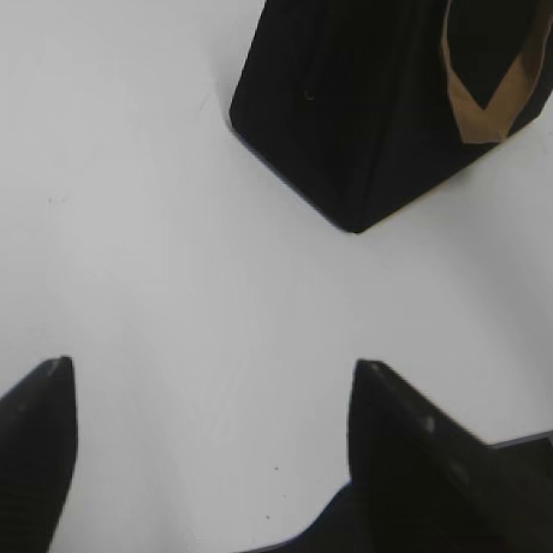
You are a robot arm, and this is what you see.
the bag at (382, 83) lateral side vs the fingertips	Right.
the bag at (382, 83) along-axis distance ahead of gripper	0.276 m.
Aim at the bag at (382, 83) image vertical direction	Up.
